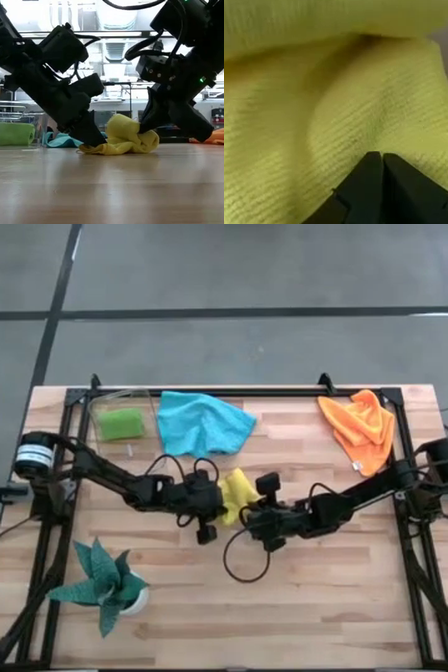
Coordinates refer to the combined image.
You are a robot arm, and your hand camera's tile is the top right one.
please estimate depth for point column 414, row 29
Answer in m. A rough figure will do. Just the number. 0.11
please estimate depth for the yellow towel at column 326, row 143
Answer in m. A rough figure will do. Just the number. 0.10
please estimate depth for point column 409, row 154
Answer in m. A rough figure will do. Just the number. 0.10
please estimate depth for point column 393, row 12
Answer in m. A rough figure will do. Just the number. 0.10
